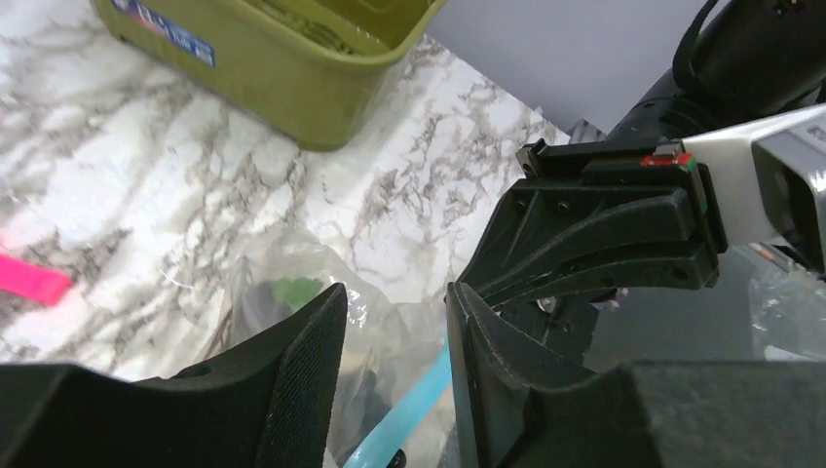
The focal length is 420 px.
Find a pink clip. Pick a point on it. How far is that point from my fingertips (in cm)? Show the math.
Where the fingertips would meet: at (396, 292), depth ≈ 14.9 cm
Pink clip: at (32, 282), depth ≈ 34.7 cm
Forward = object depth - fingertip depth = 34.7 - 14.9 = 19.8 cm
Right of the fingertips ≈ -31.2 cm
Down from the fingertips ≈ 1.7 cm
Distance = sqrt(forward^2 + right^2 + down^2) = sqrt(19.8^2 + (-31.2)^2 + 1.7^2) = 37.0 cm
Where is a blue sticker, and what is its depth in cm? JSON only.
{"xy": [153, 21], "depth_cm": 43.1}
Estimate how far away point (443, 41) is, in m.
0.764
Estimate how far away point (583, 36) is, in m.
0.660
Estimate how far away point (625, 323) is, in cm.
58.4
